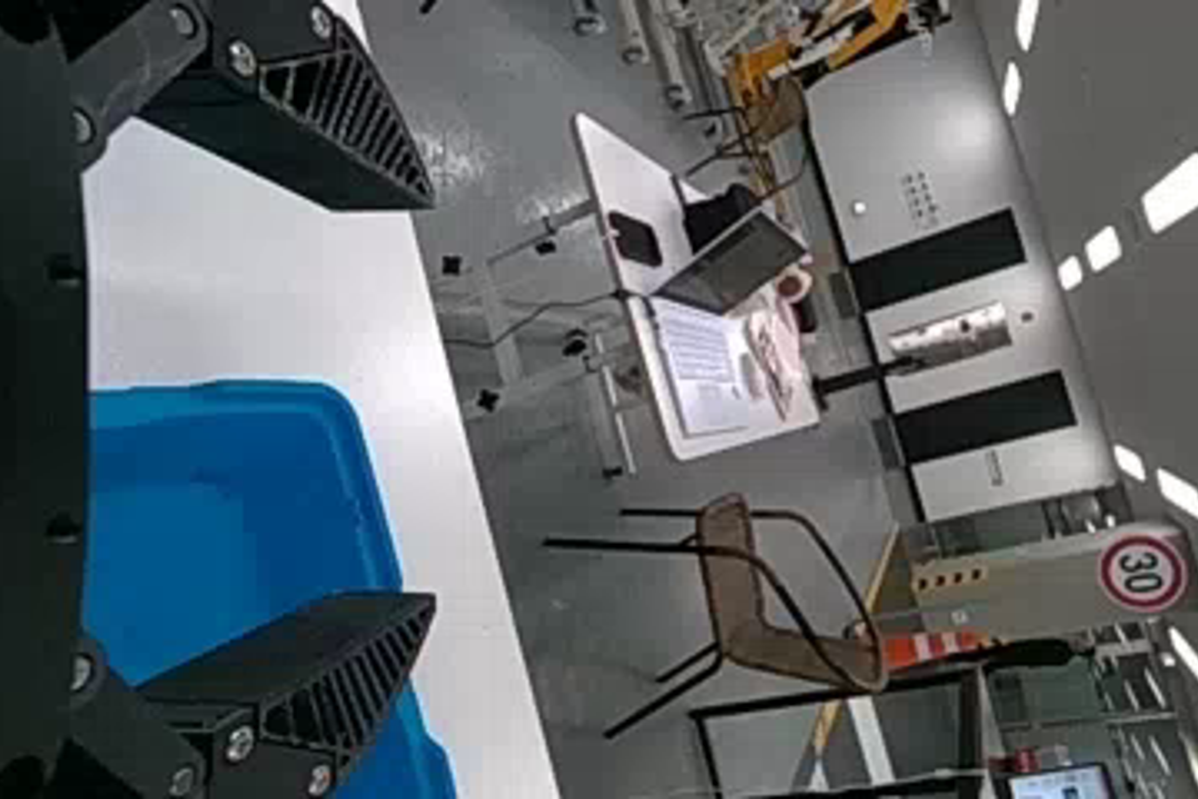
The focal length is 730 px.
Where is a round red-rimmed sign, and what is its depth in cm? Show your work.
Location: (1139, 564)
Edge pixels: (1143, 537), (1143, 610)
Apparent size = 610 - 537 = 73 px
True size ~ 43.7 cm
Distance = focal length * true size / apparent size = 730 * 43.7 / 73 = 437.0 cm
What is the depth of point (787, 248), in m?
1.353
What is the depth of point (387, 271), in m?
0.556
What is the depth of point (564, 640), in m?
1.913
